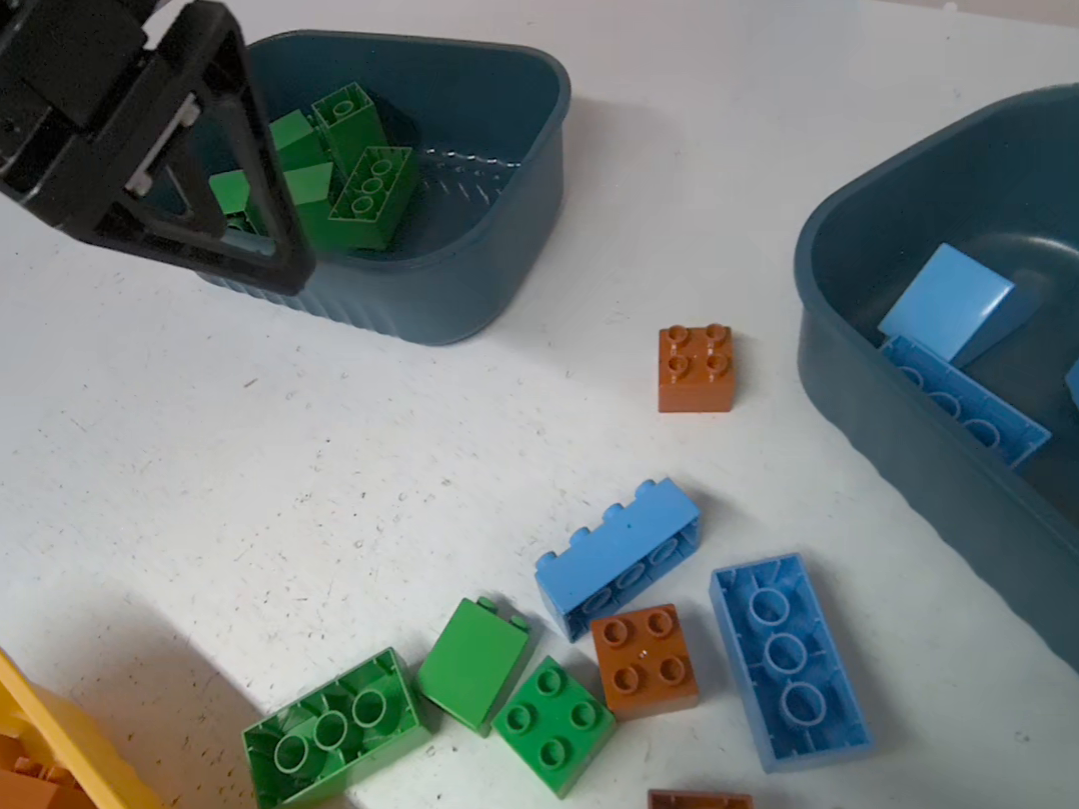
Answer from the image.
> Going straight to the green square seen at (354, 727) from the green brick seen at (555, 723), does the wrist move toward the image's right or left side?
left
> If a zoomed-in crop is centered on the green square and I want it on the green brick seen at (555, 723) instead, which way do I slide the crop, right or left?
right
